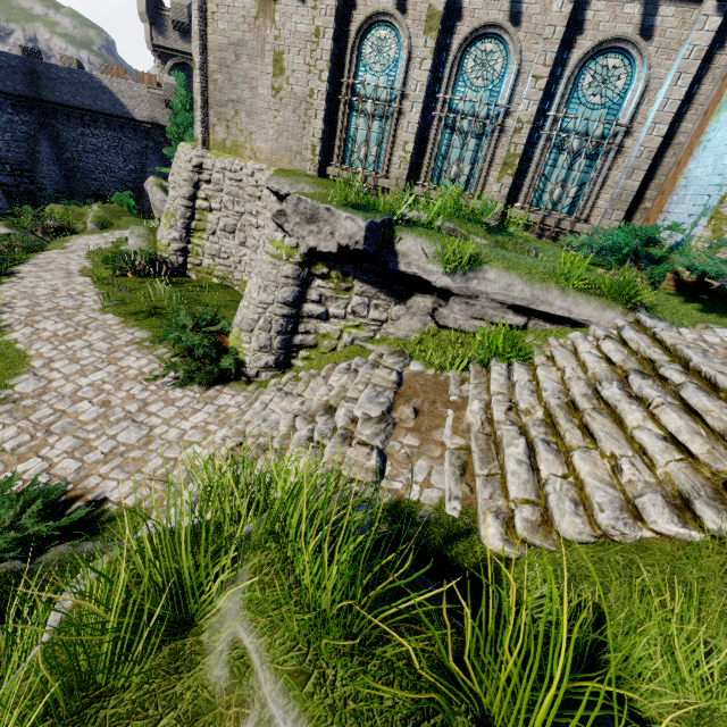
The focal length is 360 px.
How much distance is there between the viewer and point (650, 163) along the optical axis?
353 inches

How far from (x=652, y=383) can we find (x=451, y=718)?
4.94 meters

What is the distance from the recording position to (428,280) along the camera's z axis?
7.58 meters

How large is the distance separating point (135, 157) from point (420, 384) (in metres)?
38.4

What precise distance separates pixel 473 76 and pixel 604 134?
12.5ft

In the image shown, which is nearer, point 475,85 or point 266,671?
point 266,671

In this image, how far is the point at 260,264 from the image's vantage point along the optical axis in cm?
823

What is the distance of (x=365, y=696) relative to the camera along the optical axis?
1.54 metres

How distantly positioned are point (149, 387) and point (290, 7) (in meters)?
11.7

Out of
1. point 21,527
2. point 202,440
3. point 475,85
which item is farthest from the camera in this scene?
point 475,85

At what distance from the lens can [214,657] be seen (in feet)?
5.82

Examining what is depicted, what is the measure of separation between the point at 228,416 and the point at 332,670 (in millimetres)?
6467

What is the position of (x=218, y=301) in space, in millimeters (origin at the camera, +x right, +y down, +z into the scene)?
(-4965, -2122, 12461)

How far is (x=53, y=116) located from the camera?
3014 cm

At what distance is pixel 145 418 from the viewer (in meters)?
7.27

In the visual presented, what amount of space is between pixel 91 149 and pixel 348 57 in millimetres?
32869

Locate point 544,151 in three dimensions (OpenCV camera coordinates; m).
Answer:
(4.96, -5.80, 9.95)

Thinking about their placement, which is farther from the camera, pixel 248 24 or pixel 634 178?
pixel 248 24

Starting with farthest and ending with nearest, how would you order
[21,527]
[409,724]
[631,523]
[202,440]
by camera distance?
[202,440]
[21,527]
[631,523]
[409,724]

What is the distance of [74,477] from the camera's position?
5973mm

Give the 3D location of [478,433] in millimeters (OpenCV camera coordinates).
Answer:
(1616, 979, 5094)

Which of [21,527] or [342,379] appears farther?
[342,379]

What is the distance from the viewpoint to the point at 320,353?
8898 millimetres
